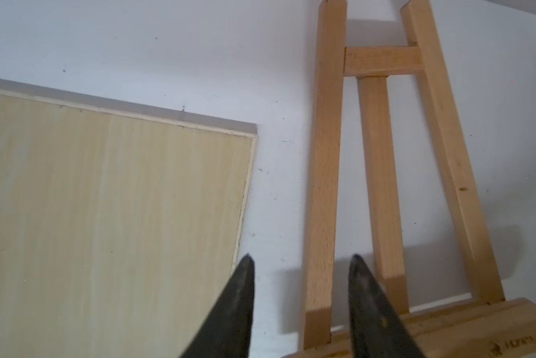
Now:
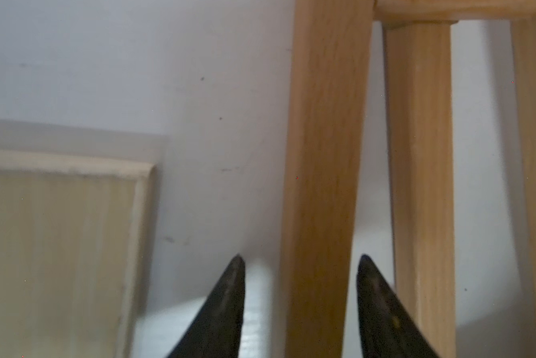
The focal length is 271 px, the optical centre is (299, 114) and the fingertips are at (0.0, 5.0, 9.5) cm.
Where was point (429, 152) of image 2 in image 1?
[378, 134]
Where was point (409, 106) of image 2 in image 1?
[367, 112]
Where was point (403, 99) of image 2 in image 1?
[364, 110]
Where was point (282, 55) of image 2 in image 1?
[309, 92]
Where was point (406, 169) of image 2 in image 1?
[368, 143]
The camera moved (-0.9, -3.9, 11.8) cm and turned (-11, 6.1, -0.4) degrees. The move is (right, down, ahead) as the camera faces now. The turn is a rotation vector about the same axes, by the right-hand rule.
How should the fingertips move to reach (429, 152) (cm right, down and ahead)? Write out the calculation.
Same point in image 1: (378, 134)
Lens distortion: small
With the camera's turn undone = (378, 134) rotated by (11, -6.1, 0.4) degrees = (348, 82)
Parallax in x = 348 - 429 = -81 px
Pixels from centre = 348 - 299 = 49 px
Depth = (focal length * move right - pixels from centre * move ahead) / parallax = (271 * (-0.9) - 49 * 11.8) / (-81) = (-243.9 - 578.2) / (-81) = -822.1 / (-81) = 10.1 cm
Right of the camera = (x - centre x) * depth / focal length = (429 - 299) * 10.1 / 271 = 4.8 cm
Down from the camera = (y - centre y) * depth / focal length = (152 - 114) * 10.1 / 271 = 1.4 cm
From the fingertips = (right, down, depth) - fingertips = (4.8, 1.4, 10.1) - (0.0, 5.0, 9.5) = (4.8, -3.6, 0.6) cm
Between the fingers? no
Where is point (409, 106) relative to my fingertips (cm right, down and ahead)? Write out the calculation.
Same point in image 1: (367, 112)
Lens distortion: small
With the camera's turn undone = (367, 112) rotated by (11, -6.1, 0.4) degrees = (338, 60)
Parallax in x = 338 - 409 = -71 px
Pixels from centre = 338 - 299 = 39 px
Depth = (focal length * move right - pixels from centre * move ahead) / parallax = (271 * (-0.9) - 39 * 11.8) / (-71) = (-243.9 - 460.2) / (-71) = -704.1 / (-71) = 9.9 cm
Right of the camera = (x - centre x) * depth / focal length = (409 - 299) * 9.9 / 271 = 4.0 cm
Down from the camera = (y - centre y) * depth / focal length = (106 - 114) * 9.9 / 271 = -0.3 cm
From the fingertips = (right, down, depth) - fingertips = (4.0, -0.3, 9.9) - (0.0, 5.0, 9.5) = (4.0, -5.3, 0.4) cm
Between the fingers? no
